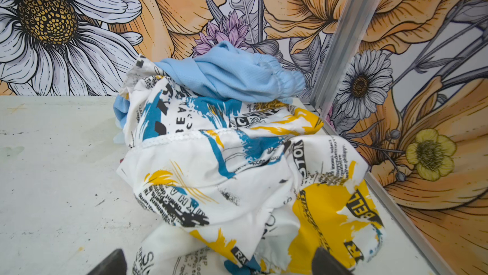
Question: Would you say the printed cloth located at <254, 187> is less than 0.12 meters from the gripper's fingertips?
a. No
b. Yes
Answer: b.

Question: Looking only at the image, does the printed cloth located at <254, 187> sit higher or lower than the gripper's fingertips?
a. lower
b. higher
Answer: b.

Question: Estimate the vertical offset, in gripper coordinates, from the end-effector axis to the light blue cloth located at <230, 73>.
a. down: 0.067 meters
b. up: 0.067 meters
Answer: b.

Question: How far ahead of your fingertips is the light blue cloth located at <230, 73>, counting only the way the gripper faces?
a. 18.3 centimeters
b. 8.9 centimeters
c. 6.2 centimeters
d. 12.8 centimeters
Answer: d.

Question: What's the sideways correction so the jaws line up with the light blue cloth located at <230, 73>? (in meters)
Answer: right: 0.013 meters

